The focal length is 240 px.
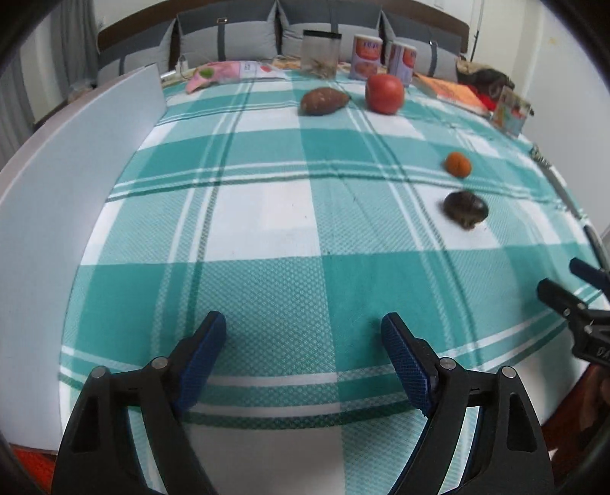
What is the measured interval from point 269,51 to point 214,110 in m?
1.035

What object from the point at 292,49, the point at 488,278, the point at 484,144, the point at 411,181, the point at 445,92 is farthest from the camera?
the point at 292,49

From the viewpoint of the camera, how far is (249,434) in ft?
0.288

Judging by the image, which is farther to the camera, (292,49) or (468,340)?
(292,49)

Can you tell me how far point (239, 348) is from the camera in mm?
114

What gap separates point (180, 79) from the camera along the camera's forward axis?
30.61 inches

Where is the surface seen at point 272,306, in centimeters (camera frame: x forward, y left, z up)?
(12.9, 1.7, -3.0)

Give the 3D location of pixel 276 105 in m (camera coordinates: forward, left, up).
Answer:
(0.298, 0.037, 0.218)

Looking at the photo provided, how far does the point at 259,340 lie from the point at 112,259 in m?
0.135

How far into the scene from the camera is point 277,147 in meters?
0.222

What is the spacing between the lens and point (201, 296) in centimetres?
13.0

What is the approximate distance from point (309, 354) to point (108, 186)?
0.258 meters

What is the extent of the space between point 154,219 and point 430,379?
20.6cm

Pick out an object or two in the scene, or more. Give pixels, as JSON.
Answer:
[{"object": "tall white cardboard box wall", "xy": [76, 182]}]

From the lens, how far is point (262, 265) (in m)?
0.144

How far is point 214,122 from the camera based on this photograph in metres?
0.266

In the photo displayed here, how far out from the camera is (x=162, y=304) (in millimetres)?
125

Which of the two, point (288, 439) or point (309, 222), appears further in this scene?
point (309, 222)
